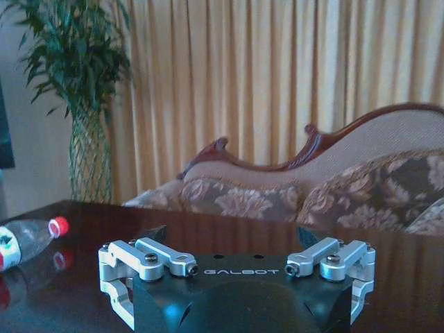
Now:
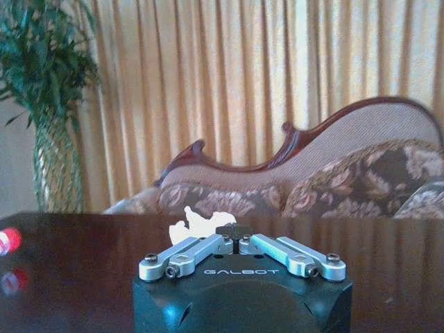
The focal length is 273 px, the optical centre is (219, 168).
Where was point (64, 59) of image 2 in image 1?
[101, 55]
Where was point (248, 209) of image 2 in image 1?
[266, 207]
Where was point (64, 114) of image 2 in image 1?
[98, 106]
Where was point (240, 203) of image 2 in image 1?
[258, 201]
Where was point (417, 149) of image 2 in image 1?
[442, 160]
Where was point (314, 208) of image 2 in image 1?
[331, 211]
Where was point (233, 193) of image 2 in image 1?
[252, 191]
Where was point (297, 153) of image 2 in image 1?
[318, 156]
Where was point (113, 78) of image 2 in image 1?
[144, 73]
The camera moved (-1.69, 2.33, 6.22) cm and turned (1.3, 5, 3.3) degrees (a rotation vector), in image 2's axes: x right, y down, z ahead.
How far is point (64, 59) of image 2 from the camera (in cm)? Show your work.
Match in image 1: (101, 55)
Lens distortion: small
Without the rotation = (101, 55) rotated by (-1.3, -5, -3.3) degrees = (66, 65)
Shift in y = 65 - 59 = 6 px, too small to triangulate
Depth: about 173.3 cm
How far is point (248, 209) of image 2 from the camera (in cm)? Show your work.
Match in image 1: (266, 207)
Lens distortion: small
Without the rotation = (266, 207) rotated by (-1.3, -5, -3.3) degrees = (244, 211)
Shift in x = 244 - 248 = -4 px, too small to triangulate
Depth: about 144.8 cm
